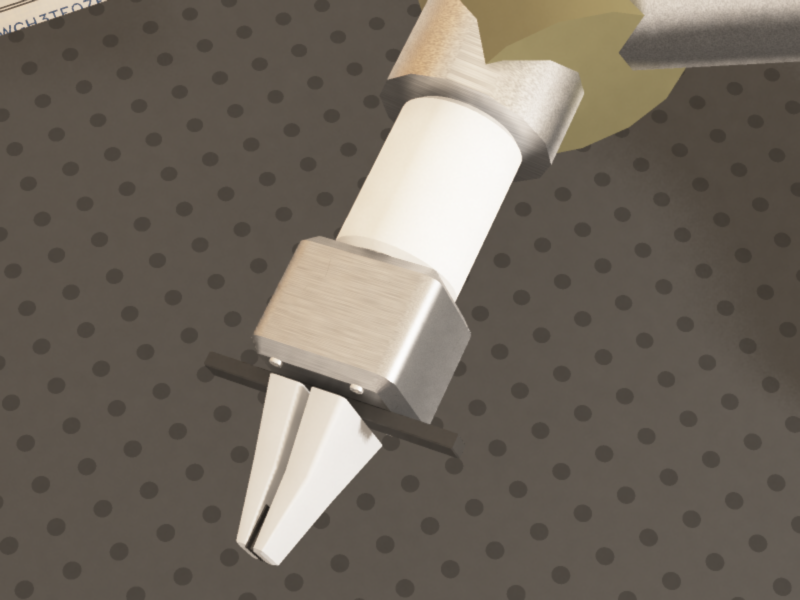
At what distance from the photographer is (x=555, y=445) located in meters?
0.744

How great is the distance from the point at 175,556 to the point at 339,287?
0.182 meters

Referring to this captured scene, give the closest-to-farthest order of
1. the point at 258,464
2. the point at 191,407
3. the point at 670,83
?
the point at 258,464 < the point at 670,83 < the point at 191,407

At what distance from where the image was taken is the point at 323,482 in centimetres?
59.1

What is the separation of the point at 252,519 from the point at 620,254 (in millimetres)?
276

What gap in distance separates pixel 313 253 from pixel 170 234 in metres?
0.198

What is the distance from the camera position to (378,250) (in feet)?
1.983

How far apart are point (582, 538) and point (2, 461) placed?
257mm

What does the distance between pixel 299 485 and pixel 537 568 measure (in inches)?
6.82

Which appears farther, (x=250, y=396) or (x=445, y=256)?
(x=250, y=396)

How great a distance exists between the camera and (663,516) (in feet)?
2.393

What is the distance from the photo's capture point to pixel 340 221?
2.606 ft

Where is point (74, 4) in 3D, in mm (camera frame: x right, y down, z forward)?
(-336, -305, 1715)

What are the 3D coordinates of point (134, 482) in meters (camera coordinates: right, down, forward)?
(-0.117, 0.080, 0.732)

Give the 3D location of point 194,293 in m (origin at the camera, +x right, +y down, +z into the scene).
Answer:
(-0.096, -0.003, 0.775)

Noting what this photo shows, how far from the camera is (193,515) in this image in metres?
0.726

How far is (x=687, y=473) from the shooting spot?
0.739 m

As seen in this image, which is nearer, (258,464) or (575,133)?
(258,464)

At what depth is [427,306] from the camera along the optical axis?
58.8 centimetres

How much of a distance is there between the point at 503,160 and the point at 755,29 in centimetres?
10.3

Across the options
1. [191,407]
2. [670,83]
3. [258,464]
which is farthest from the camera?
[191,407]

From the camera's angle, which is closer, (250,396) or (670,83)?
(670,83)

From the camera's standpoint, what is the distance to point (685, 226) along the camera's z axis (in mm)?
796
